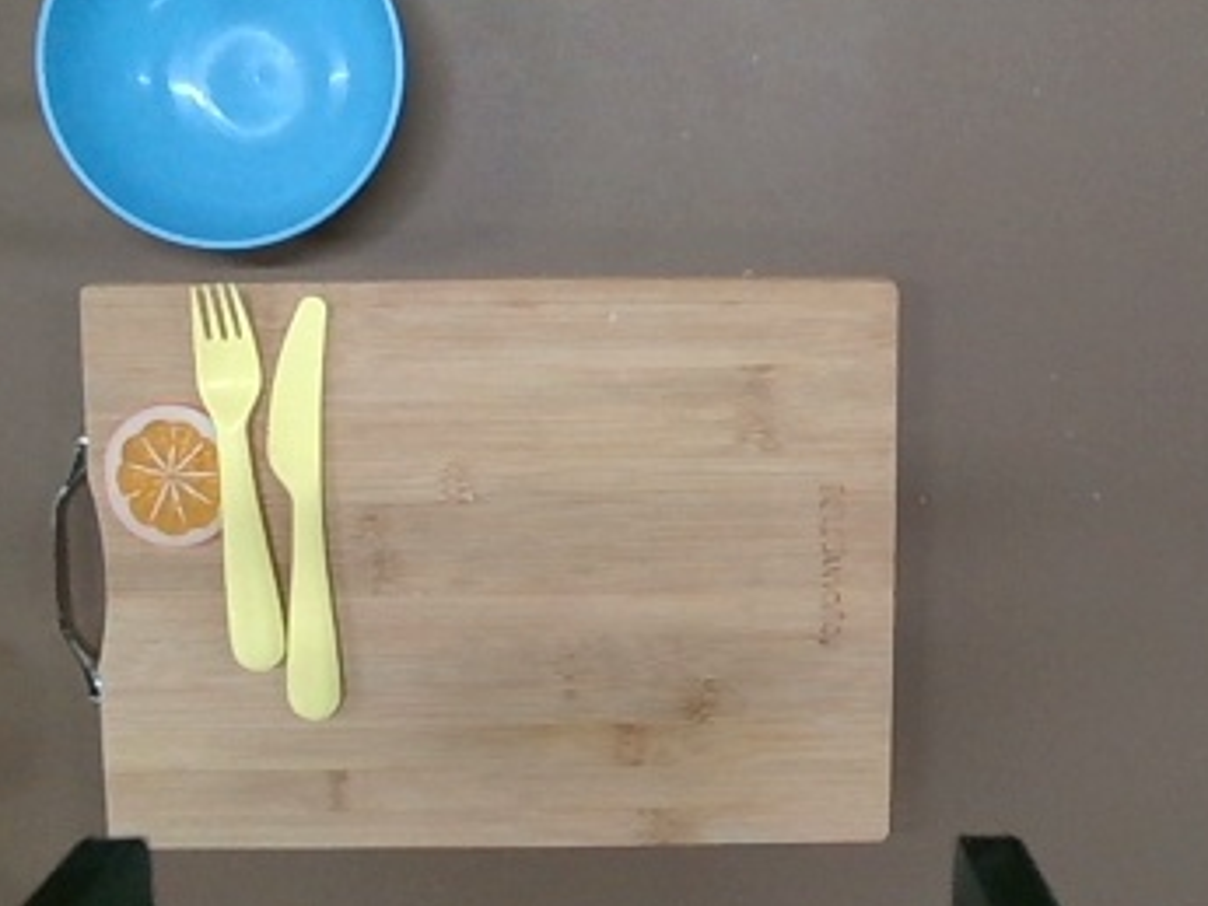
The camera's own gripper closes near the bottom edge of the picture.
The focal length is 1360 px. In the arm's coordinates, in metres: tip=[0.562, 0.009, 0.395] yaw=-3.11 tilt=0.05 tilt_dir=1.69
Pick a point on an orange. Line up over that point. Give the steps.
Orange: pixel (159, 470)
Going straight down, the gripper lands at: (612, 380)
Error right in the image ≈ -0.184 m
Error up in the image ≈ -0.033 m
Image right, in the arm's axes = (cos(yaw), sin(yaw)) = (cos(-3.11), sin(-3.11)) = (-1.000, -0.032)
Image up, in the arm's axes = (-sin(yaw), cos(yaw)) = (0.032, -1.000)
Move = error right · image right + error up · image up = -0.184 · (-1.000, -0.032) + (-0.033) · (0.032, -1.000) = (0.183, 0.039) m
New position = tip + move = (0.562, 0.009) + (0.183, 0.039) = (0.745, 0.048) m
Length of the move = √(0.183² + 0.039²) = 0.187 m
Already lined up (within 0.02 m)? 0.187 ≥ 0.02, so no
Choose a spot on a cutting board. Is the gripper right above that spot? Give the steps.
Cutting board: pixel (611, 494)
Going straight down, the gripper lands at: (612, 380)
Error right in the image ≈ -0.001 m
Error up in the image ≈ -0.047 m
Image right, in the arm's axes = (cos(yaw), sin(yaw)) = (cos(-3.11), sin(-3.11)) = (-1.000, -0.032)
Image up, in the arm's axes = (-sin(yaw), cos(yaw)) = (0.032, -1.000)
Move = error right · image right + error up · image up = -0.001 · (-1.000, -0.032) + (-0.047) · (0.032, -1.000) = (-0.001, 0.047) m
New position = tip + move = (0.562, 0.009) + (-0.001, 0.047) = (0.561, 0.056) m
Length of the move = √((-0.001)² + 0.047²) = 0.047 m
Lined up (within 0.02 m)? 0.047 ≥ 0.02, so no
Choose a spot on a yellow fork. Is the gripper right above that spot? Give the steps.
Yellow fork: pixel (229, 372)
Going straight down, the gripper lands at: (612, 380)
Error right in the image ≈ -0.153 m
Error up in the image ≈ 0.007 m
Image right, in the arm's axes = (cos(yaw), sin(yaw)) = (cos(-3.11), sin(-3.11)) = (-1.000, -0.032)
Image up, in the arm's axes = (-sin(yaw), cos(yaw)) = (0.032, -1.000)
Move = error right · image right + error up · image up = -0.153 · (-1.000, -0.032) + 0.007 · (0.032, -1.000) = (0.153, -0.002) m
New position = tip + move = (0.562, 0.009) + (0.153, -0.002) = (0.715, 0.007) m
Length of the move = √(0.153² + (-0.002)²) = 0.153 m
Lined up (within 0.02 m)? 0.153 ≥ 0.02, so no
